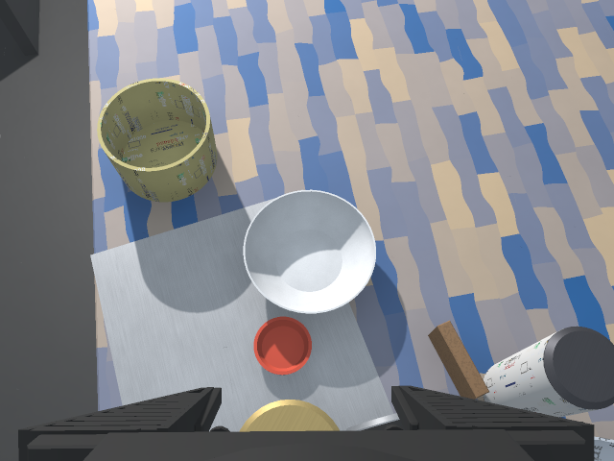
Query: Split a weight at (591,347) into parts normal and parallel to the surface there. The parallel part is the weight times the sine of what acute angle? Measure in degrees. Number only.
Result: 0
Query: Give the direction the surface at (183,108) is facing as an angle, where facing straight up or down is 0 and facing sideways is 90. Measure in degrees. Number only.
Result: 88
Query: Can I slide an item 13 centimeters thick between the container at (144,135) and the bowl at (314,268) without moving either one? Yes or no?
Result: No
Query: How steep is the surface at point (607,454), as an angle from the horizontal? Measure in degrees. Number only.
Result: 33
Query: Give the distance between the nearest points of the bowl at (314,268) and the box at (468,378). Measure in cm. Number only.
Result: 7
